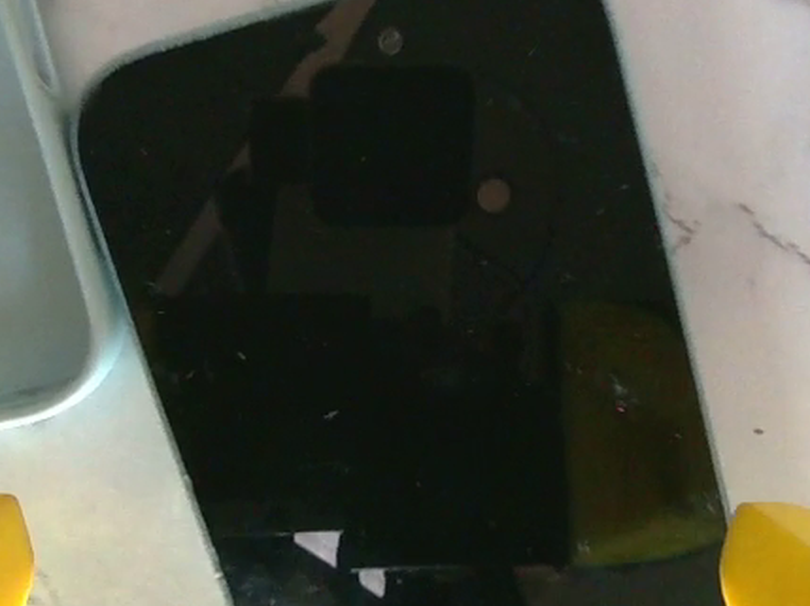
Q1. the phone located at column 393, row 340 less than 41 mm from the end effector fingertips
(yes/no)
A1. yes

